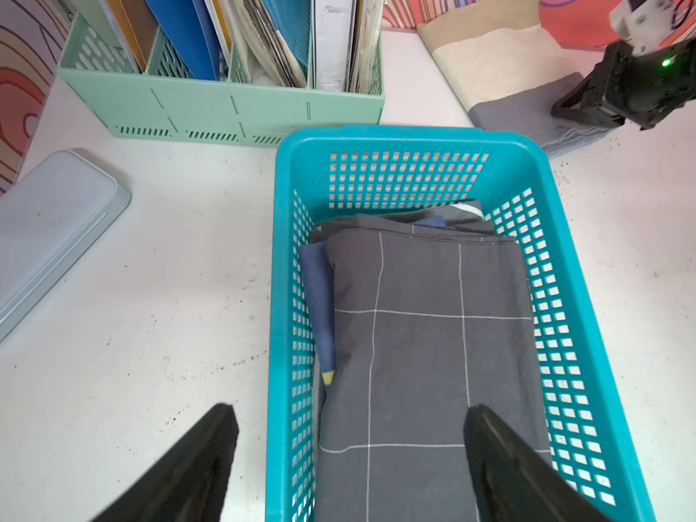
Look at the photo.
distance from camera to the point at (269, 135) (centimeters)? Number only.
35.7

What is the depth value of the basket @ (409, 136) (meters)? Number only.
0.276

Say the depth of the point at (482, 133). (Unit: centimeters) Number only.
28.7

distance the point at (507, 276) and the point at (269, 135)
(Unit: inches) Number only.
12.0

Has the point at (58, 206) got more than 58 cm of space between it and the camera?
no

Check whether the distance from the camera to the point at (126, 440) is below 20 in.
yes

